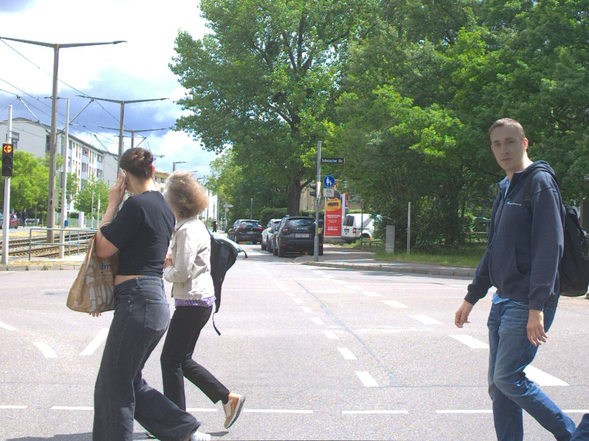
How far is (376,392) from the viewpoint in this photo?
10.4 metres

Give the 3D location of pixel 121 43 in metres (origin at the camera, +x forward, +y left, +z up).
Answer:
(60.78, 8.33, 8.49)

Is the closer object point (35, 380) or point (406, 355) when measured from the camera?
point (35, 380)

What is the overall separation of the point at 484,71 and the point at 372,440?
119 feet

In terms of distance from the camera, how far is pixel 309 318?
17528 millimetres

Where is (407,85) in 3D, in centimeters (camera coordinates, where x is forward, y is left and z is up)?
(5046, -452, 539)

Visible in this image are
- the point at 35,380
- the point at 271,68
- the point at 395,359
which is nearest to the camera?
the point at 35,380

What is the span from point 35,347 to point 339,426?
17.8 feet

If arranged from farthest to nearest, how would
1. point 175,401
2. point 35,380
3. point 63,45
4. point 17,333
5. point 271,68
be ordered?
point 271,68 → point 63,45 → point 17,333 → point 35,380 → point 175,401

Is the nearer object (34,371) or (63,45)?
(34,371)

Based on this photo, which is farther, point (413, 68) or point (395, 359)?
point (413, 68)

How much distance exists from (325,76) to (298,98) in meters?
2.23

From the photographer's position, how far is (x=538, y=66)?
4105 cm

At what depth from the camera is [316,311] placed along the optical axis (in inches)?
733

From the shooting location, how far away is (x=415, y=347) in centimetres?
1384

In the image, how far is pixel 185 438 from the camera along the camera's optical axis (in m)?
6.60

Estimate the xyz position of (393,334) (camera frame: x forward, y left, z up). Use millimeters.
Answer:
(15160, -1193, -1370)

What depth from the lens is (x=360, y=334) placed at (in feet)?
49.7

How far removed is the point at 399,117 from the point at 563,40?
1278 cm

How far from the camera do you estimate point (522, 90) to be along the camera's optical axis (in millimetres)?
40523

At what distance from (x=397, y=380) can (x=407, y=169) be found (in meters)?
39.9

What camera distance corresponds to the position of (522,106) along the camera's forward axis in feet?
132

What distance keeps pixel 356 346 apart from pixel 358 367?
1.91 meters
